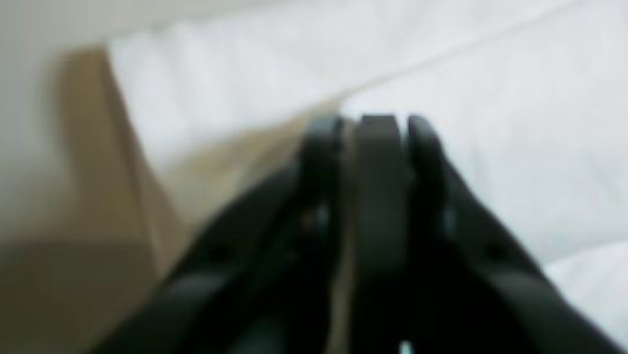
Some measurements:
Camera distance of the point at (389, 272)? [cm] 9.6 cm
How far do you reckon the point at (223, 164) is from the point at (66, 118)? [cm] 4.1 cm
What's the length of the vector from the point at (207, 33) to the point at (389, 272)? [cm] 7.8 cm
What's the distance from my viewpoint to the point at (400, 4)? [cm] 14.8 cm
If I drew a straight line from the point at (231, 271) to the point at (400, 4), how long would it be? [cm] 8.8 cm
